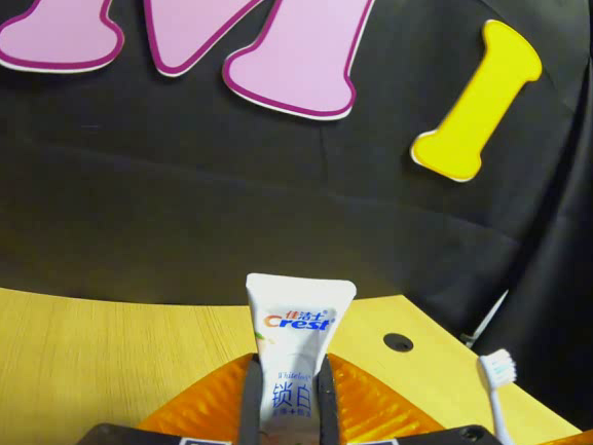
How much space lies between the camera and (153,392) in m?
0.281

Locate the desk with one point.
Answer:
(27,359)

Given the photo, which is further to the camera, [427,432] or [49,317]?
[49,317]

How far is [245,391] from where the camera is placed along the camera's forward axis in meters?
0.103

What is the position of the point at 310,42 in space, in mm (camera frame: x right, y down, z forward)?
(15, -200, 279)

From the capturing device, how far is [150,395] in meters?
0.275

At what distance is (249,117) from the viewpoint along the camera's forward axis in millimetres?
305

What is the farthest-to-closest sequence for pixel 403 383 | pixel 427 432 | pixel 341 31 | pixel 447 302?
1. pixel 447 302
2. pixel 403 383
3. pixel 341 31
4. pixel 427 432

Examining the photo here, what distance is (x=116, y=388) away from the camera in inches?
10.42

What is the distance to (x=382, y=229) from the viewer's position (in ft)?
1.573

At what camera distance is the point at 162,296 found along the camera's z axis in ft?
1.319

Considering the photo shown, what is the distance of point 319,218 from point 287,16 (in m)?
0.271

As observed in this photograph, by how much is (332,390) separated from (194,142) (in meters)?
0.271

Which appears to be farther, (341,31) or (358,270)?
(358,270)

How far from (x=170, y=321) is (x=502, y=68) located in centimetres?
64.8

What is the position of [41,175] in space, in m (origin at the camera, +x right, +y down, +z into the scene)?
(-0.246, -0.050, 0.246)

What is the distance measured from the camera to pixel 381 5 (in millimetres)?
281

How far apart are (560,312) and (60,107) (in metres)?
0.976
